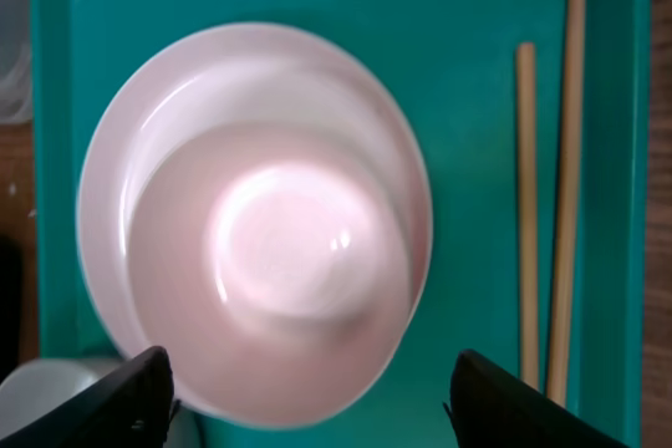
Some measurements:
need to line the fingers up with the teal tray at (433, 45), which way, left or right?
right
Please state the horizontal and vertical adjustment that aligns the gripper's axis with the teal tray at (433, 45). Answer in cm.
right: 5.5 / up: 6.8
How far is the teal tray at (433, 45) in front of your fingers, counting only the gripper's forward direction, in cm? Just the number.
12.7
